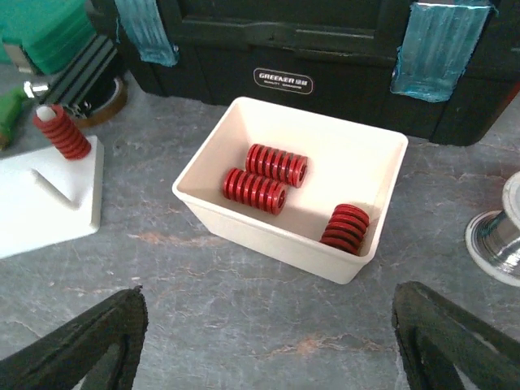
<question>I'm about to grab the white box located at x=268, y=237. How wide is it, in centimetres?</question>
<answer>14.2</answer>
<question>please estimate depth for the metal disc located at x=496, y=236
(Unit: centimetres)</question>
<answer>22.8</answer>
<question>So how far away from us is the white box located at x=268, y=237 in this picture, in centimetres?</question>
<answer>21.8</answer>
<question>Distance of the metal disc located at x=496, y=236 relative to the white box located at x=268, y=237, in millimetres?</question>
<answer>167</answer>
